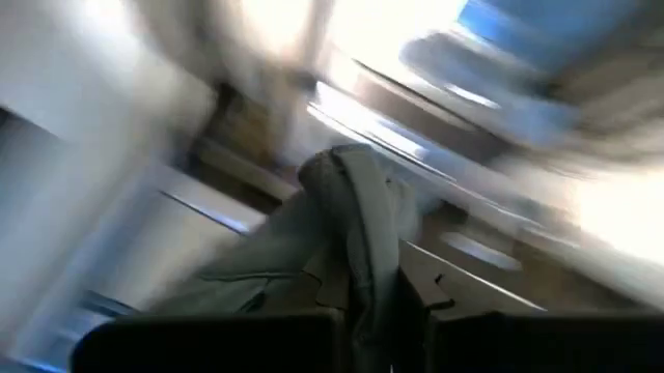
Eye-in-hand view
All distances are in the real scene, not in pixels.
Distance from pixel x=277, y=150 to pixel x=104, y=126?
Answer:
Straight line: 145 cm.
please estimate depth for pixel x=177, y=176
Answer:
297 cm or so.
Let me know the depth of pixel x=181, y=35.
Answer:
I'd estimate 257 cm.
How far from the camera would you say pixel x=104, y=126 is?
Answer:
Somewhere near 255 cm.
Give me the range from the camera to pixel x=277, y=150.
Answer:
Roughly 338 cm from the viewpoint.
